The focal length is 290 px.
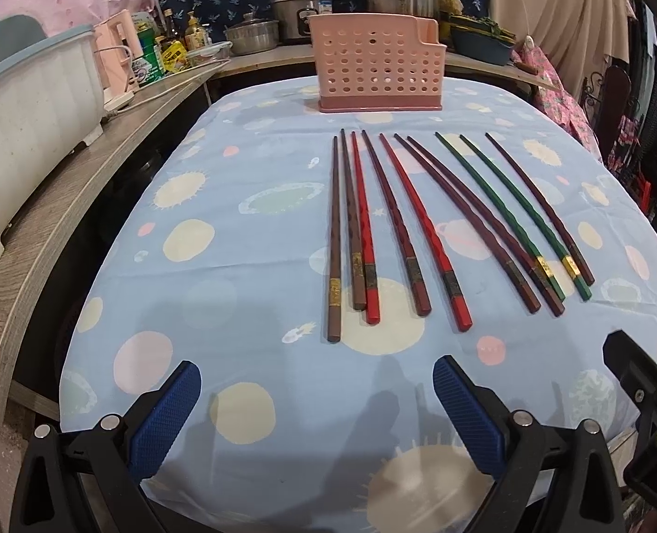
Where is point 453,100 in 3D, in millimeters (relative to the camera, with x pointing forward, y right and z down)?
(390, 214, -281)

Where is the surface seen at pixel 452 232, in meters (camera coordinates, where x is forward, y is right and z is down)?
(0.198, 0.093, -0.026)

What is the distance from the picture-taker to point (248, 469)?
0.357ft

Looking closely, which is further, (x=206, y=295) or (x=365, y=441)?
(x=206, y=295)

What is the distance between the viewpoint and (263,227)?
0.215 meters

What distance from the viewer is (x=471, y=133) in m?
0.304

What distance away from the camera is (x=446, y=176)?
0.243m

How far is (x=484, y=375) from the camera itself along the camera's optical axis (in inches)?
5.16

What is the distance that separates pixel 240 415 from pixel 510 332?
0.161m

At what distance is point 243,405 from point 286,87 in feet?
1.775

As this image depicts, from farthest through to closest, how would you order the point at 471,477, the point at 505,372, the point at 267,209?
the point at 267,209
the point at 505,372
the point at 471,477

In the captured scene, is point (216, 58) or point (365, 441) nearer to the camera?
point (365, 441)

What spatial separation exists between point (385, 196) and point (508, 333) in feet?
0.466

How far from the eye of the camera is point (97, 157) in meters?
0.231

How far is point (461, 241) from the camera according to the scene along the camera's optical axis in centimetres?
19.2

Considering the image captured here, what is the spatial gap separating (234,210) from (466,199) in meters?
0.200

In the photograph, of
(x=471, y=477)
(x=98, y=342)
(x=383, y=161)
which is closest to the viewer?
(x=471, y=477)

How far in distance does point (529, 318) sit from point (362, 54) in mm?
348

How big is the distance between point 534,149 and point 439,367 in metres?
0.355

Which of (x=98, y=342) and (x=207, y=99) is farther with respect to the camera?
(x=207, y=99)

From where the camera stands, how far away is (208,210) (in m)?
0.236

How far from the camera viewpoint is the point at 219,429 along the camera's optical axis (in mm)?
122

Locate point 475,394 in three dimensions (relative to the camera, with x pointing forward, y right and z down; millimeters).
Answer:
(80, 50, 42)
